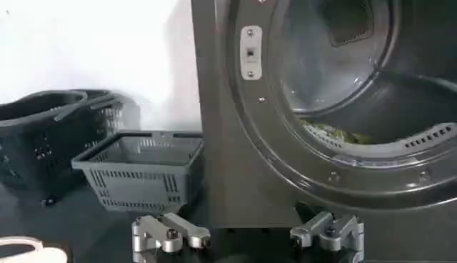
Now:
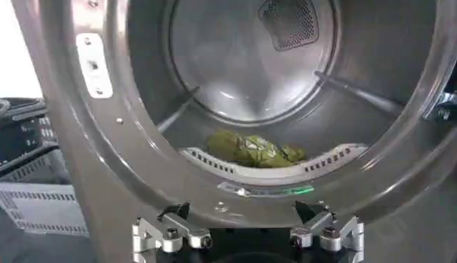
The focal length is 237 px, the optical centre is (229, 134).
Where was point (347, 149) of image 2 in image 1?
[447, 127]
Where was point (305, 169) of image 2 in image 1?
[406, 145]
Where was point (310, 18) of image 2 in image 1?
[367, 17]
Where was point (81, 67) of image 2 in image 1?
[239, 54]
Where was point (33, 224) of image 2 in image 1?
[115, 202]
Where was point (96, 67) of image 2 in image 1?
[251, 54]
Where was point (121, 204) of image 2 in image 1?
[252, 172]
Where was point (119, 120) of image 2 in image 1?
[262, 99]
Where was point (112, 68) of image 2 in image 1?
[265, 55]
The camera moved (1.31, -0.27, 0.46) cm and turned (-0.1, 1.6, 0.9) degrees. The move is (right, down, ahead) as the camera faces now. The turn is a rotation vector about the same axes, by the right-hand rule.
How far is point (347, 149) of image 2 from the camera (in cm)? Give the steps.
In image 1: (447, 127)
Lens distortion: small
With the camera's turn undone = (447, 127) rotated by (0.1, -1.6, -0.9) degrees = (435, 123)
Parallax in x = 435 - 347 = 88 px
Pixels from centre = 435 - 229 = 206 px
Depth = (focal length · move right - pixels from centre · move ahead) / parallax = (237 · 1.31 - 206 · 0.46) / 88 = (310.47 - 94.76) / 88 = 215.71 / 88 = 2.5 cm
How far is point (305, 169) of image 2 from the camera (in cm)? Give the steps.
In image 1: (406, 145)
Lens distortion: small
With the camera's turn undone = (406, 145) rotated by (0.1, -1.6, -0.9) degrees = (396, 142)
Parallax in x = 396 - 305 = 91 px
Pixels from centre = 396 - 229 = 167 px
Depth = (focal length · move right - pixels from centre · move ahead) / parallax = (237 · 1.31 - 167 · 0.46) / 91 = (310.47 - 76.82) / 91 = 233.65 / 91 = 2.6 cm
